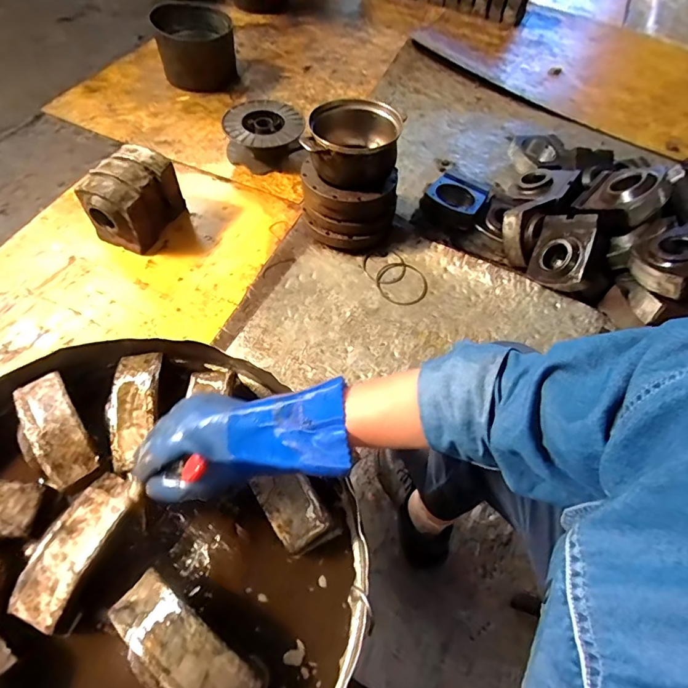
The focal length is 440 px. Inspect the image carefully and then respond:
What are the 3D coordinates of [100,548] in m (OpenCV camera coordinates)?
(-0.273, 0.229, 0.495)

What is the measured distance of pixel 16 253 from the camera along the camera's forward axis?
1208 millimetres

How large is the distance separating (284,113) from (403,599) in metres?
1.346

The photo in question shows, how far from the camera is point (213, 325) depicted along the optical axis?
3.695ft

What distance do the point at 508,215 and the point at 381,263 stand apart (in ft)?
1.195

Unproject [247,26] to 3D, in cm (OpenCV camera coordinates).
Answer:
(-41.7, -136.8, 190.3)

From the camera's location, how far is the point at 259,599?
0.527 m

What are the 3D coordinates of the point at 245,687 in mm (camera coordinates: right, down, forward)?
(-98, 344, 443)

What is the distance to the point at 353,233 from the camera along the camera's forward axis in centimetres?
116.1

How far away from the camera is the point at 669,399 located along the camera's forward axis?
22.9 centimetres

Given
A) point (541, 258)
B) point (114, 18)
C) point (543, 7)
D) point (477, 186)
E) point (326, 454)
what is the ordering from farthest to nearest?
point (543, 7) → point (114, 18) → point (477, 186) → point (541, 258) → point (326, 454)

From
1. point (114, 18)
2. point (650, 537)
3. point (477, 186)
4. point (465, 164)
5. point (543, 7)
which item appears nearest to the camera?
point (650, 537)

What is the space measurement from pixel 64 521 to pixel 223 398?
243 millimetres

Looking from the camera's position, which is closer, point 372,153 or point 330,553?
point 330,553

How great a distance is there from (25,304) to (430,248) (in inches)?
42.00

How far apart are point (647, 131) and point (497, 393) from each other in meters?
2.038

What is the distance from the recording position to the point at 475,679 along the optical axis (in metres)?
0.766

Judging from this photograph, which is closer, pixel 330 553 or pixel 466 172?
pixel 330 553

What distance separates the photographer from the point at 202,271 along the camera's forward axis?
1187mm

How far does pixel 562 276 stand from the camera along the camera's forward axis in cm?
114.8

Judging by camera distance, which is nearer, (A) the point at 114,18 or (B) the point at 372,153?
(B) the point at 372,153

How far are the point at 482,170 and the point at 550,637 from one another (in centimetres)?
142.3

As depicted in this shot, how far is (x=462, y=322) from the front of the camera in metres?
1.150
